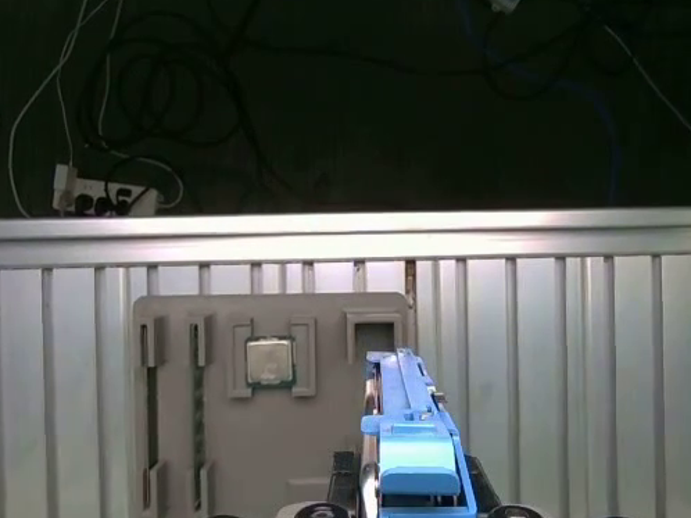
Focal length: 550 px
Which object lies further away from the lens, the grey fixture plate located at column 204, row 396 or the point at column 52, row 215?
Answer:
The point at column 52, row 215
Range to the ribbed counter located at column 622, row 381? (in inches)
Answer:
About 17.0 in
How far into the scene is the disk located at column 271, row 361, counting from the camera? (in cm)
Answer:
About 40.9 cm
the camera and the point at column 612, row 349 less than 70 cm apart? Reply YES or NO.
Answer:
YES
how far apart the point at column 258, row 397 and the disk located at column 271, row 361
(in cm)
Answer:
About 3.2 cm
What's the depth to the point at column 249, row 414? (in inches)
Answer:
About 16.5 in
